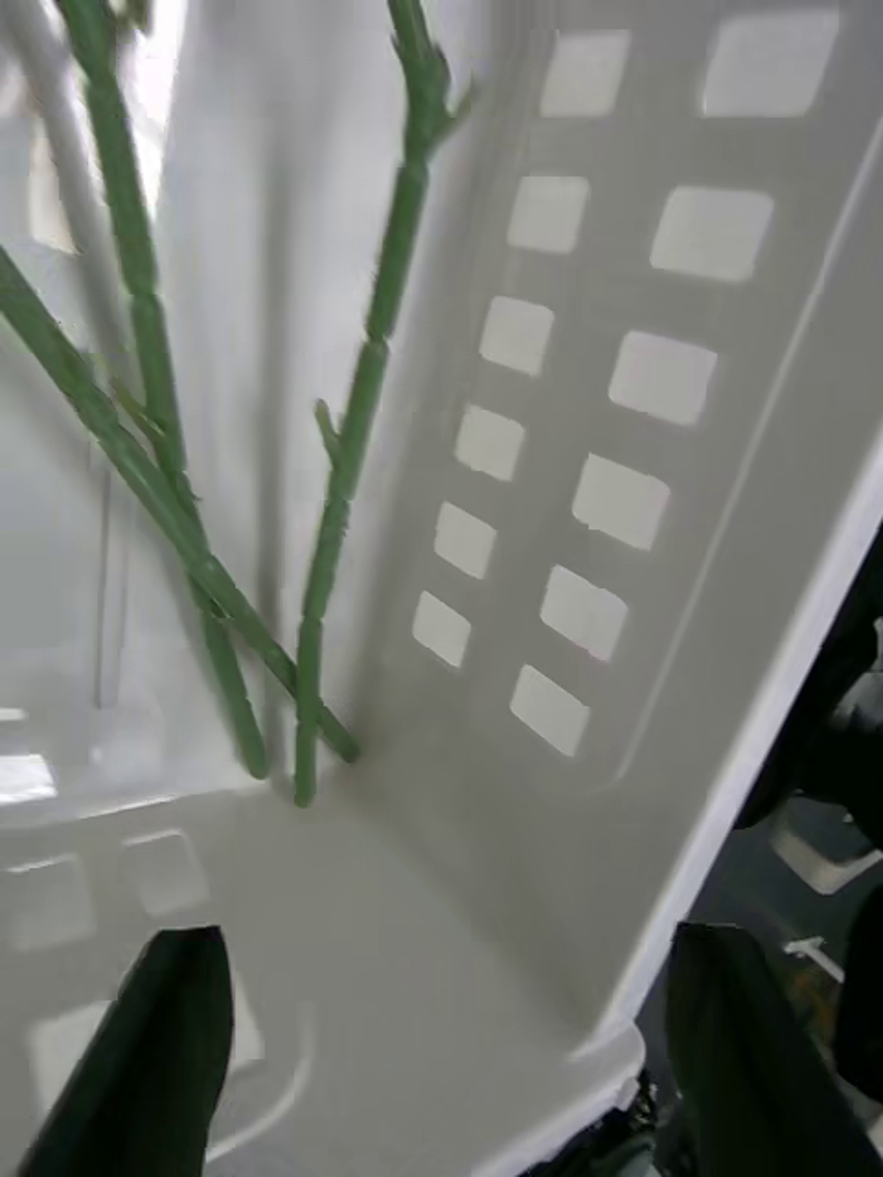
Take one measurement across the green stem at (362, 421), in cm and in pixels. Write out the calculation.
True size ≈ 18.3 cm
Opposite edges: (296, 798), (430, 39)
Size in pixels = sqrt((430 - 296)^2 + (798 - 39)^2) = 771 px
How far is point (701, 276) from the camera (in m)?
0.124
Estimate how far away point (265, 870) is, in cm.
18.7
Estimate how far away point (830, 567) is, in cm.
11.6
